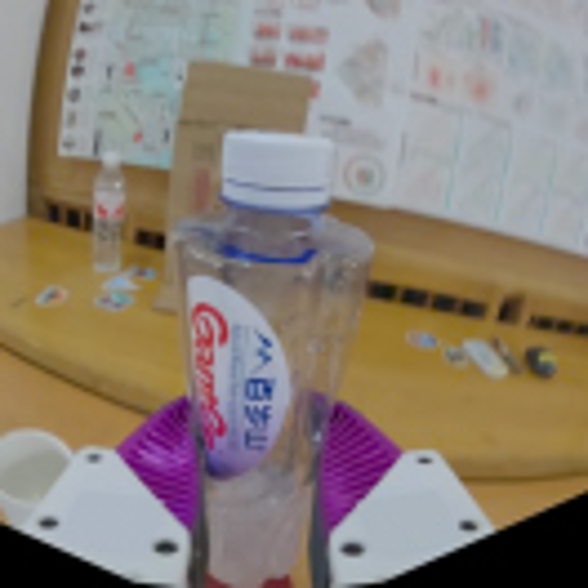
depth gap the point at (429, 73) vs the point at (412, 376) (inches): 4.1
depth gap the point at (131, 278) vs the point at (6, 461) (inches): 18.1
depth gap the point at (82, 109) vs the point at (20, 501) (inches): 23.6
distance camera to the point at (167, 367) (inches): 19.1
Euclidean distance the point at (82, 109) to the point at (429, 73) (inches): 32.9
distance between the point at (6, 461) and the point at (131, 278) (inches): 19.6
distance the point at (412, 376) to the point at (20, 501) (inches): 20.7
